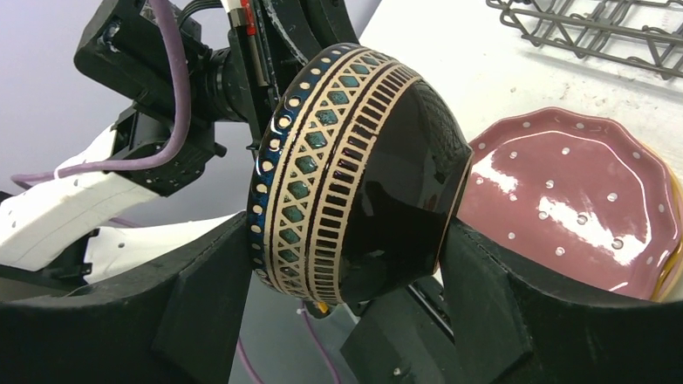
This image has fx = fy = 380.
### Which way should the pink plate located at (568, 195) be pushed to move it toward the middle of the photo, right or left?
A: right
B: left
B: left

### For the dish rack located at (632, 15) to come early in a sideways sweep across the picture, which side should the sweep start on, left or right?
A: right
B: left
A: right

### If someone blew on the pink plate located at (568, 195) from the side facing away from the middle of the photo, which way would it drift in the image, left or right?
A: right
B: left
B: left

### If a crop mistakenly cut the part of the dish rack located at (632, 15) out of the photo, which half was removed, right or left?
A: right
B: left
A: right

